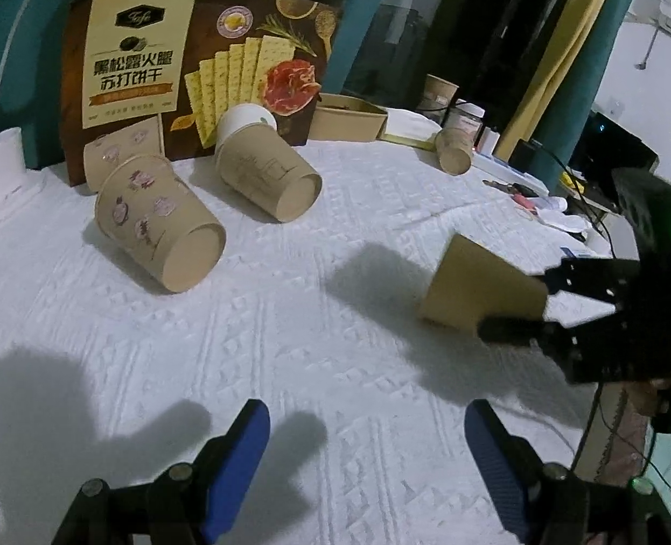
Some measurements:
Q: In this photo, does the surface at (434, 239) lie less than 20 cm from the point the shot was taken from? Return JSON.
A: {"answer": false}
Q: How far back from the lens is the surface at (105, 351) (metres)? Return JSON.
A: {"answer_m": 0.157}
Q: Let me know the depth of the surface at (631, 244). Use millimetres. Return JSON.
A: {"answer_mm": 1468}
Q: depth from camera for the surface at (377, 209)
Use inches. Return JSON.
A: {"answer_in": 14.1}
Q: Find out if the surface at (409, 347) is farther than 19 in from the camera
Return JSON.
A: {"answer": false}
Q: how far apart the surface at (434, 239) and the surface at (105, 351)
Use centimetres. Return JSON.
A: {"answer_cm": 31.1}
